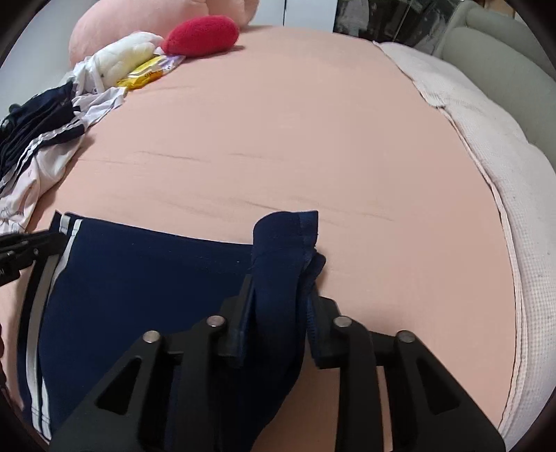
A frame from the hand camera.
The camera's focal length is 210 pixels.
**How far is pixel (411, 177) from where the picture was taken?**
22.6 centimeters.

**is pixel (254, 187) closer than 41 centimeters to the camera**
Yep.

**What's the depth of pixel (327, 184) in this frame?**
20.9 centimeters.

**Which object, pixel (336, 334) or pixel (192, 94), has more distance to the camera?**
Pixel (192, 94).

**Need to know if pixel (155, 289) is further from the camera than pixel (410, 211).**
Nope.

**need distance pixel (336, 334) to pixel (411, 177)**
23.8 centimeters.

